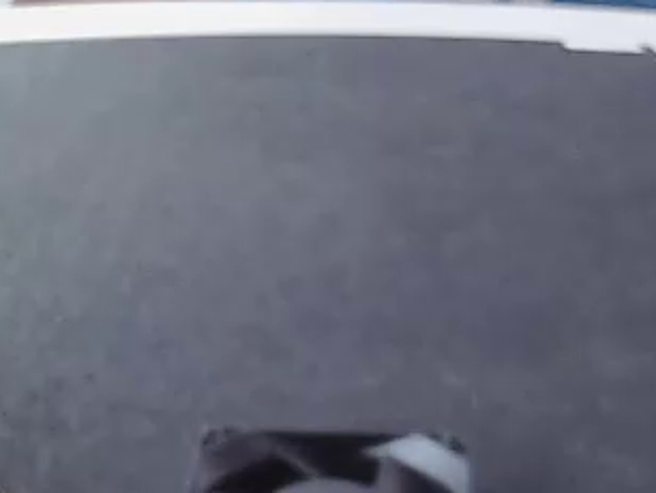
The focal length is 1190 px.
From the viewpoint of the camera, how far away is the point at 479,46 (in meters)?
0.93

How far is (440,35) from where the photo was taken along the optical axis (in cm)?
96.2

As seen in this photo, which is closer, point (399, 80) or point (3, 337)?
point (3, 337)

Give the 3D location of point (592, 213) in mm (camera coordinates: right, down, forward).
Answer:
(145, -19, 640)

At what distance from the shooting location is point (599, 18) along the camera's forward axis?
1040 millimetres

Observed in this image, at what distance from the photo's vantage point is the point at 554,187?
67.2cm

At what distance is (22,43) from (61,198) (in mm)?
350

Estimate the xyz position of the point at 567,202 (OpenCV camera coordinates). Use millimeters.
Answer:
(133, -25, 653)

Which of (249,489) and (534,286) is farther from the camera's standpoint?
(534,286)

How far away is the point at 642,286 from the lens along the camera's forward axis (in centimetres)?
56.4

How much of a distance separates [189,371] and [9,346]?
3.47 inches

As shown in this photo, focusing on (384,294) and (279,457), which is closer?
(279,457)

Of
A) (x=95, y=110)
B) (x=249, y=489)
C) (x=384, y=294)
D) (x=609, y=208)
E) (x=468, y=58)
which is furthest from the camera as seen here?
(x=468, y=58)

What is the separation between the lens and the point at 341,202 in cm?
65.0

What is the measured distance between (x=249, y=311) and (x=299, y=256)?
0.06 metres

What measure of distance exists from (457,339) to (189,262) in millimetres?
146

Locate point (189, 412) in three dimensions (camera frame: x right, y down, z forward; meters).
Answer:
(-0.055, 0.065, 0.465)

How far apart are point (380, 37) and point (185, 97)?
0.675 ft

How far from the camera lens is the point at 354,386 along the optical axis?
0.48 m

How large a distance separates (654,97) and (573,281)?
315 millimetres

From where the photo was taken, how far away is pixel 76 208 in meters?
0.64

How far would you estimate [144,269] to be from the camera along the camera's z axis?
0.58 meters

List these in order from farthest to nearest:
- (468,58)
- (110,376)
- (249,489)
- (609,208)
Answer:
1. (468,58)
2. (609,208)
3. (110,376)
4. (249,489)
